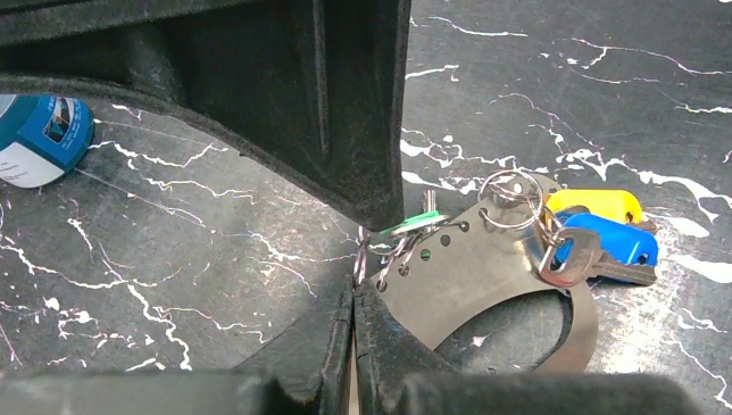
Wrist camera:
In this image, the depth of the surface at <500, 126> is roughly 241 mm.
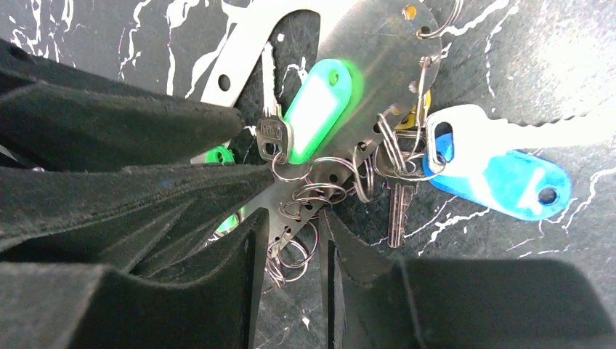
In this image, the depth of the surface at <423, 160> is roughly 120 mm.
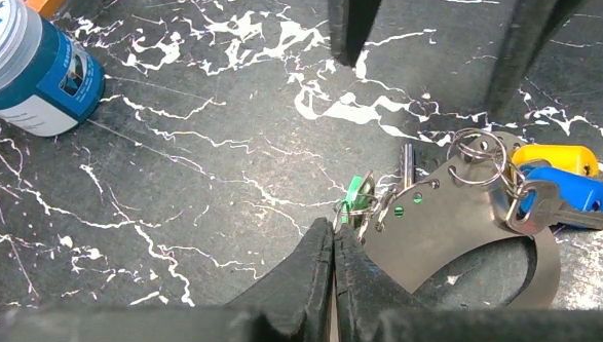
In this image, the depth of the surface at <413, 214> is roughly 172 mm.
